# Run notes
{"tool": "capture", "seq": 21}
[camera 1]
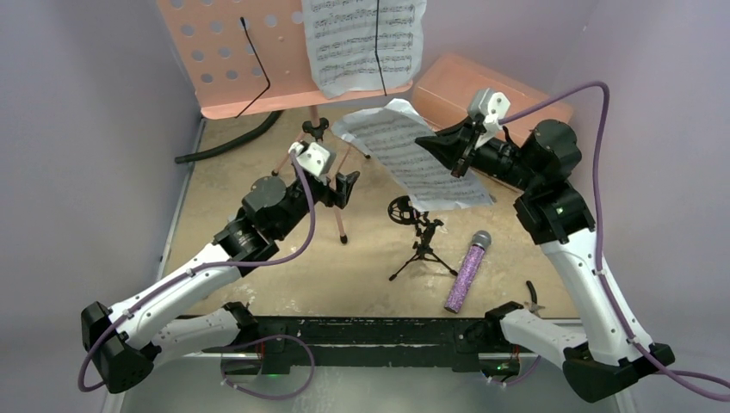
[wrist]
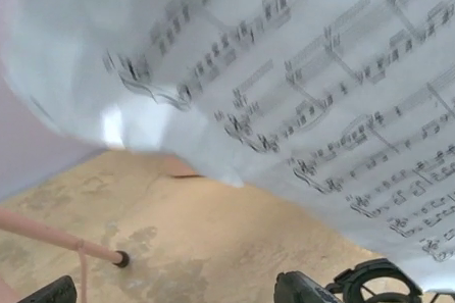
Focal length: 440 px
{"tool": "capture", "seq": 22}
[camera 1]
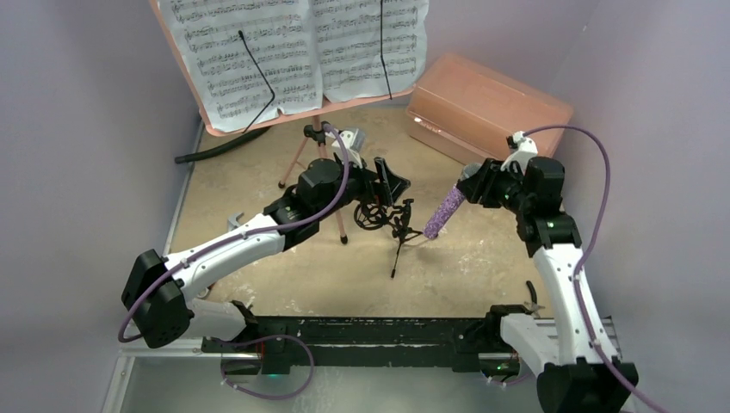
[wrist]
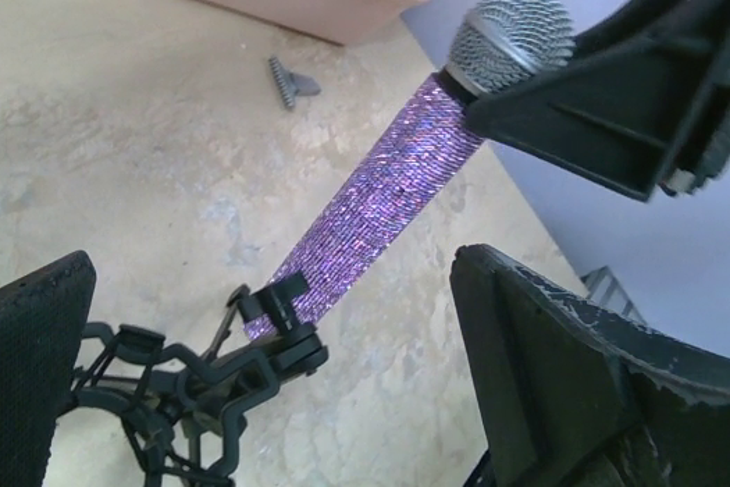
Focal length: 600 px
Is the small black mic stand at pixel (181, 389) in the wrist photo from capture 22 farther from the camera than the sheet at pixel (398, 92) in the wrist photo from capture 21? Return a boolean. True
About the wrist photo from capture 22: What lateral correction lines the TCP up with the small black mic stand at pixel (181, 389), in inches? 1.5 inches left
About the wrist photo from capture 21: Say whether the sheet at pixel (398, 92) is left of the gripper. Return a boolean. False
